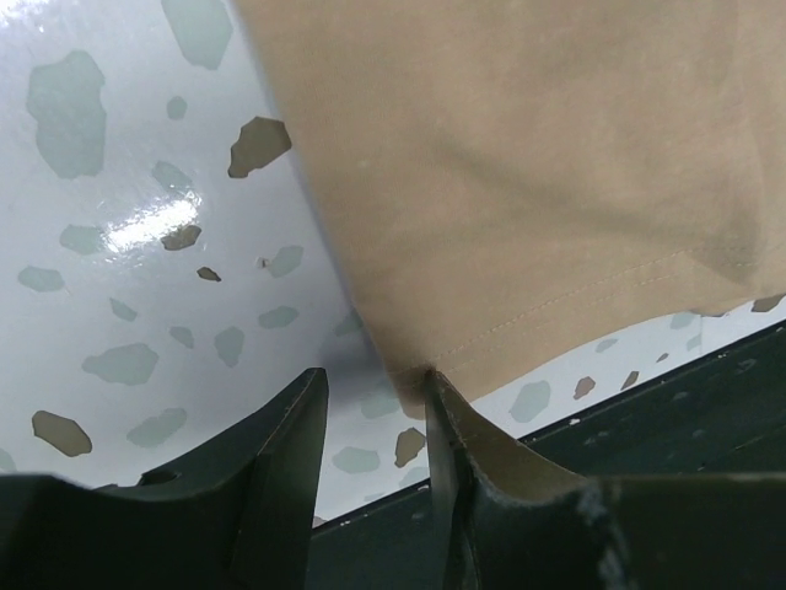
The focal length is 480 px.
To be in line with the cloth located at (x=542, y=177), the fingertips should slide 5 cm to the right.
The approach depth from the fingertips to the cloth is about 3 cm.
